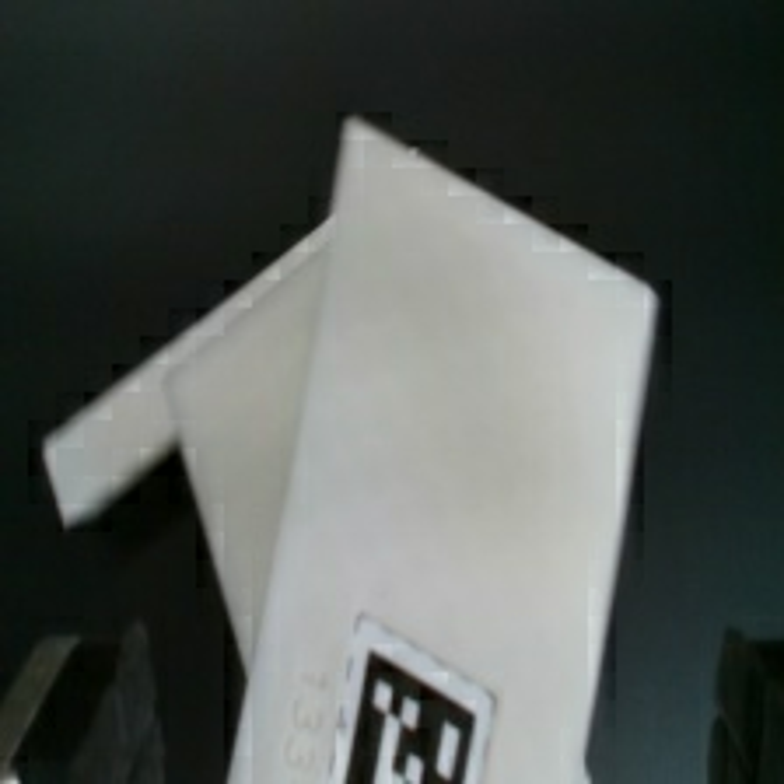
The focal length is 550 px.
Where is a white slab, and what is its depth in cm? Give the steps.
Location: (460, 470)
Endpoints: (295, 453), (622, 511)
Apparent span = sqrt((622 - 295)**2 + (511 - 453)**2) = 332 px
True span ~ 5.9 cm
Depth = focal length * true span / apparent span = 550 * 5.9 / 332 = 9.8 cm
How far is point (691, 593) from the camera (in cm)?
23.9
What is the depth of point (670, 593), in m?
0.239
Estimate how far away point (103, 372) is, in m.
0.246
